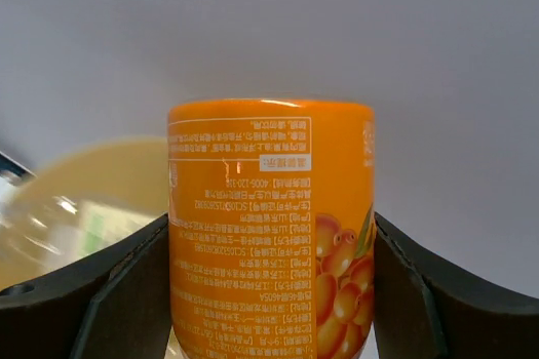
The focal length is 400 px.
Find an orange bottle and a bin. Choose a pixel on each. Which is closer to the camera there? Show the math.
Orange bottle: at (271, 251), depth: about 9.6 cm
Bin: at (62, 205), depth: about 38.0 cm
Depths: 9.6 < 38.0
Closer to the camera: orange bottle
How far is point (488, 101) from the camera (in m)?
0.26
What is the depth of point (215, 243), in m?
0.10
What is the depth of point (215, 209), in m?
0.10
